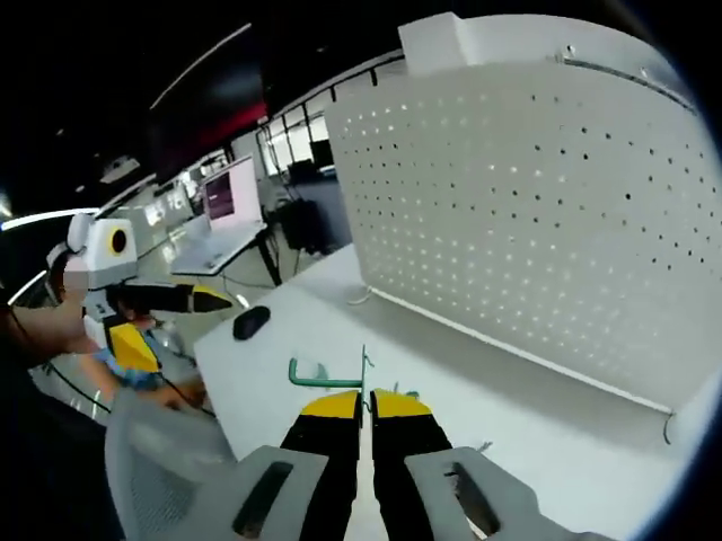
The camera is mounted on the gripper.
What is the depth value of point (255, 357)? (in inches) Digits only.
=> 15.7
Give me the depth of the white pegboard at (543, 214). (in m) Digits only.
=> 0.188
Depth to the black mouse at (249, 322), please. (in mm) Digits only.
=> 457
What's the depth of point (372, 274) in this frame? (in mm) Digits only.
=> 473
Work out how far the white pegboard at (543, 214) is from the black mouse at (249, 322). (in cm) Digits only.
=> 52.7
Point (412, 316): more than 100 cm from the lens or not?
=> no
